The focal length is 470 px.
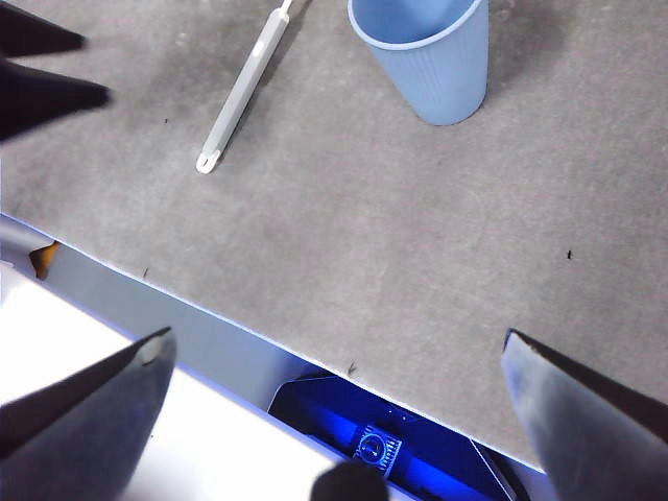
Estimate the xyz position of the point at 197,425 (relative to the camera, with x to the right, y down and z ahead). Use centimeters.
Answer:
(-11.1, 13.5, 36.3)

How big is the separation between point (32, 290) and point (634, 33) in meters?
0.57

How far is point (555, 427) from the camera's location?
0.09 m

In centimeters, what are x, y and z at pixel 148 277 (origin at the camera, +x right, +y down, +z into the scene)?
(-17.5, 2.5, 42.7)

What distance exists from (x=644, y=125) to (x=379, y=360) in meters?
0.23

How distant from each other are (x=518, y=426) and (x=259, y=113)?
330 millimetres

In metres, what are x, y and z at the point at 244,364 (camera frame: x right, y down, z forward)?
(-0.256, 0.304, 1.237)

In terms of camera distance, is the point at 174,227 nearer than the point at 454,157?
No

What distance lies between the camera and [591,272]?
0.952ft

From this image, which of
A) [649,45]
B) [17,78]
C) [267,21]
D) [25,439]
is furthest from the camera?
[267,21]

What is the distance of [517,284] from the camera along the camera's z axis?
0.30m

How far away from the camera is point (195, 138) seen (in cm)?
45.5

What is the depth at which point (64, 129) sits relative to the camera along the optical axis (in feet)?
1.77

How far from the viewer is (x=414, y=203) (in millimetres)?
349

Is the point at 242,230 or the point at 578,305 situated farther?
the point at 242,230

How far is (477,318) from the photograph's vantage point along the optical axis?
0.31m

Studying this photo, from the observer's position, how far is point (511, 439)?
28.1 centimetres

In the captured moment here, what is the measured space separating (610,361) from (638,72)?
0.19 meters

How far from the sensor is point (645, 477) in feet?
0.22

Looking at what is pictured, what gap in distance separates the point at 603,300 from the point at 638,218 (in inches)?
2.16

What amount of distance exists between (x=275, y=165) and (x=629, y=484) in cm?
36.9

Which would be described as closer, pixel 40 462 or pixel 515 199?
pixel 40 462

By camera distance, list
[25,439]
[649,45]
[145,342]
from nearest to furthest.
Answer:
[25,439]
[145,342]
[649,45]
